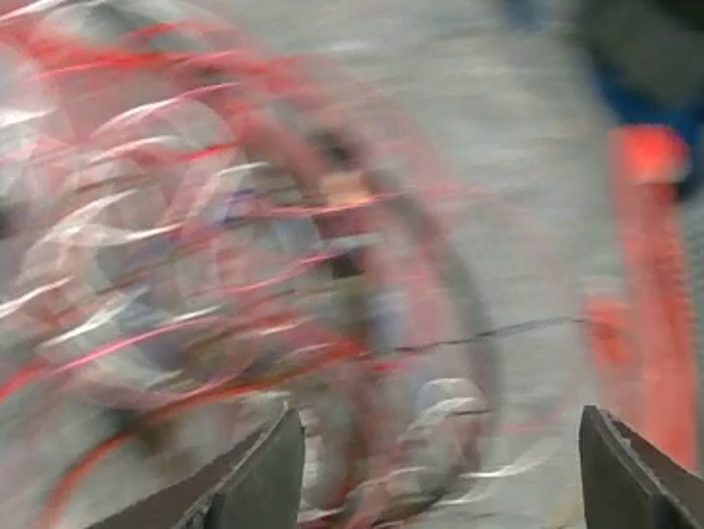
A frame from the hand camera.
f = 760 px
Input: Is the surface at (575, 244) more in the foreground than the surface at (367, 118)?
A) Yes
B) No
Output: B
Input: Depth of the surface at (423, 425) from the viewer?
A) 0.406 m
B) 0.084 m
C) 0.889 m
D) 0.185 m
Output: A
Input: Is the surface at (294, 396) more in the foreground than the surface at (286, 8)?
A) No
B) Yes
Output: B
Input: Along the viewing direction, how far away is the surface at (635, 139)?
A) 0.612 m
B) 0.920 m
C) 0.407 m
Output: A
Input: How distant is the surface at (367, 118) from the surface at (575, 244)?
A) 0.480 m
B) 0.758 m
C) 0.304 m
D) 0.192 m
Output: D
Input: quick q: the surface at (442, 367) under 0.6 m from the cam?
A) Yes
B) No
Output: A
Input: How much distance lies between the surface at (294, 396) and the surface at (635, 139), point to point?
A) 0.119 m
B) 0.178 m
C) 0.399 m
D) 0.267 m
Output: C
